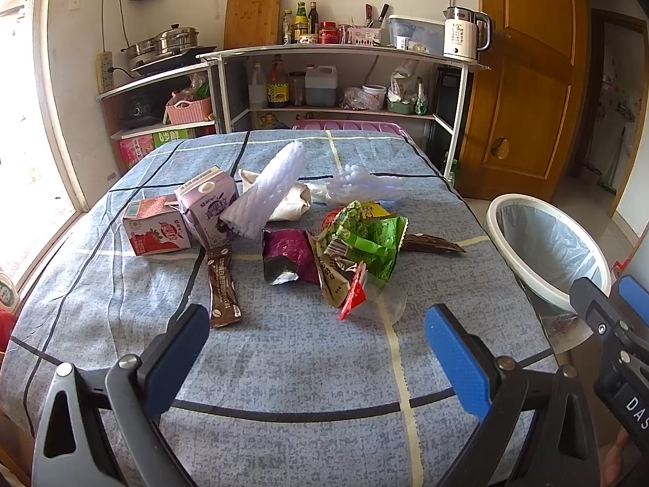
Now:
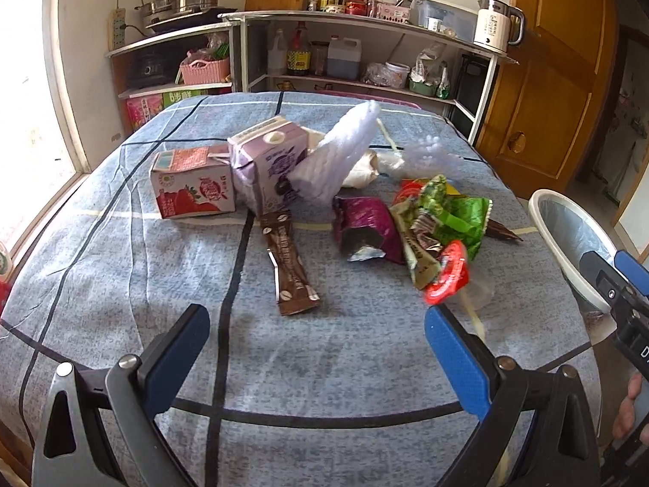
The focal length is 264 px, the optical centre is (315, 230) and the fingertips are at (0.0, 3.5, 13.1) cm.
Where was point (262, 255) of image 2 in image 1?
[206, 282]
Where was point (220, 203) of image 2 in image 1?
[178, 242]
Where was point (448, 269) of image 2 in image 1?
[351, 288]
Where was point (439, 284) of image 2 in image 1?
[345, 302]
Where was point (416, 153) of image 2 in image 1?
[337, 183]
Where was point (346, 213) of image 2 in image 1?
[269, 244]
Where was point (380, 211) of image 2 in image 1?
[296, 241]
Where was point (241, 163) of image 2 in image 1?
[183, 210]
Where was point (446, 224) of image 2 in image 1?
[355, 247]
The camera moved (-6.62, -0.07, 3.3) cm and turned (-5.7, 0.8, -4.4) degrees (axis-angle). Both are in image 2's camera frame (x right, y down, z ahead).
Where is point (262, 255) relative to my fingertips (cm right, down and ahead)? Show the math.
Match in image 1: (206, 282)
Lens distortion: too large to triangulate
Depth ≈ 19.2 cm
Right of the camera ≈ -4.0 cm
Down from the camera ≈ 1.9 cm
From the fingertips = (right, down, depth) − fingertips = (-4.0, 1.9, 19.2) − (0.0, 3.5, 13.1) = (-4.0, -1.6, 6.1) cm
Between the fingers? no
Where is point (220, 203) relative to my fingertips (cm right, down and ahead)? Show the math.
Match in image 1: (178, 242)
Lens distortion: too large to triangulate
Depth ≈ 21.6 cm
Right of the camera ≈ -8.2 cm
Down from the camera ≈ -2.3 cm
From the fingertips = (right, down, depth) − fingertips = (-8.2, -2.3, 21.6) − (0.0, 3.5, 13.1) = (-8.2, -5.8, 8.5) cm
Between the fingers? no
